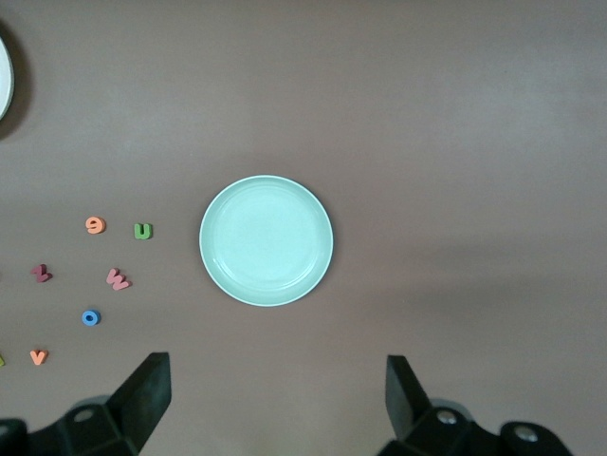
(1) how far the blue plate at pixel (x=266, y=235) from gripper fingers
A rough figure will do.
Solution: approximately 0.41 m
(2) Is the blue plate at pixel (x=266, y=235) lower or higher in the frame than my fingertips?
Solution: higher
